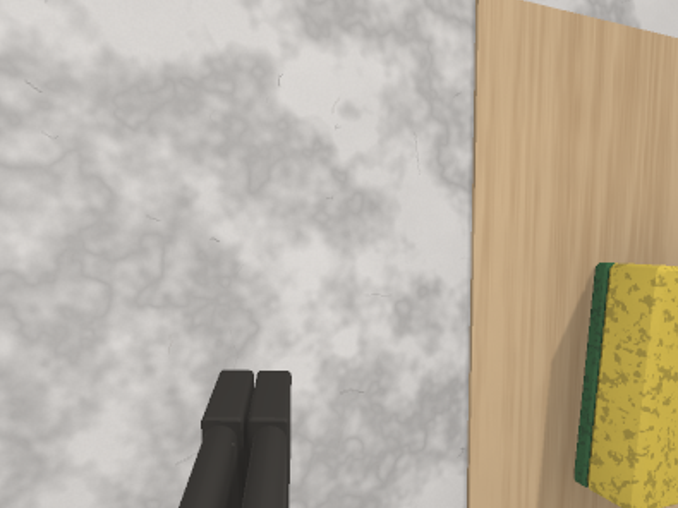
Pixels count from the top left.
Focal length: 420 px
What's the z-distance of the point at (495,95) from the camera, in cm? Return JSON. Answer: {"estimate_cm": 17.6}
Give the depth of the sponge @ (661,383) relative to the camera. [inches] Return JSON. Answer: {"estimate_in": 7.2}
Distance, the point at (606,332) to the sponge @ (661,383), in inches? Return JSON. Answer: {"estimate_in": 1.1}
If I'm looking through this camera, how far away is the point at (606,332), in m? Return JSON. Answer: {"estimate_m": 0.196}
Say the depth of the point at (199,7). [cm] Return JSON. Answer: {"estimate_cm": 12.9}
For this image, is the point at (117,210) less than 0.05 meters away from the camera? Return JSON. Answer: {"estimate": false}
